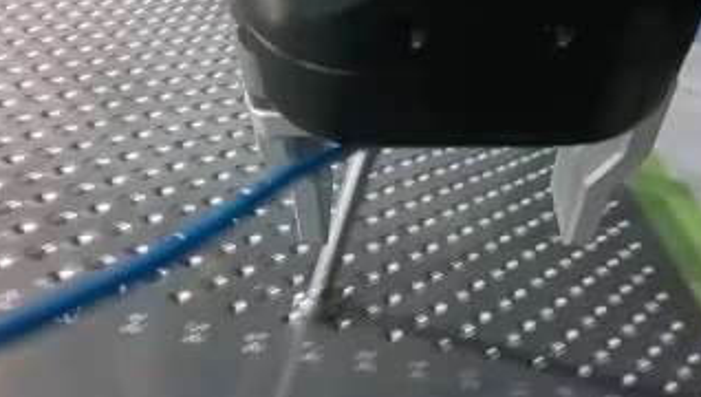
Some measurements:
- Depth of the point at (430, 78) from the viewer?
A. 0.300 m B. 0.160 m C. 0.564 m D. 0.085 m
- D.
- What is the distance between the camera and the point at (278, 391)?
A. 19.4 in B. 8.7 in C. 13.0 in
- B.
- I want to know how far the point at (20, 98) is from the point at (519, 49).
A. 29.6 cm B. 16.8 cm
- A.
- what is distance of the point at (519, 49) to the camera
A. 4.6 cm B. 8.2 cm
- B.
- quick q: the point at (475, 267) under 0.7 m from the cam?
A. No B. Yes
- B.
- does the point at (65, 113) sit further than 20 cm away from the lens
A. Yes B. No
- A.
